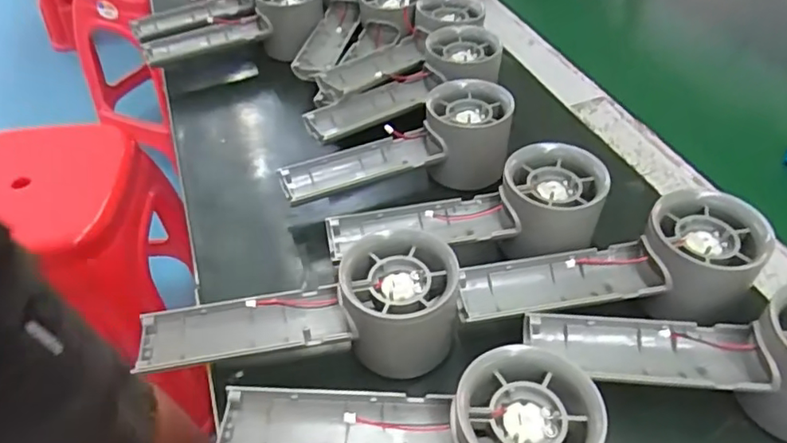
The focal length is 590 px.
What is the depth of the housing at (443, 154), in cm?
39.3
